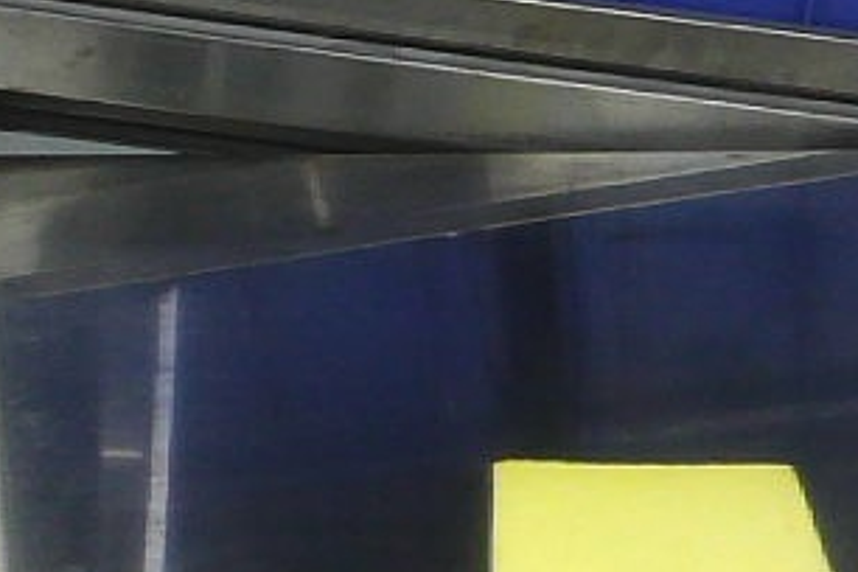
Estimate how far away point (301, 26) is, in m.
0.689
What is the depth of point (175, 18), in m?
0.682
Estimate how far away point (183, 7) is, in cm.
68.3
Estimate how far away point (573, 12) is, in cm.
69.4
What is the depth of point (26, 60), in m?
0.648
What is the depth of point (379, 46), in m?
0.690
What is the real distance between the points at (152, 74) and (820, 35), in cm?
33.4
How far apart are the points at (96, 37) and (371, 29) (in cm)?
13.3
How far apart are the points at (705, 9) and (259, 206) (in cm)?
25.0
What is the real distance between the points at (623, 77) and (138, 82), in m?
0.239
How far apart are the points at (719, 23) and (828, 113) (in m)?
0.072
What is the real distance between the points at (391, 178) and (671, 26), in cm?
16.0
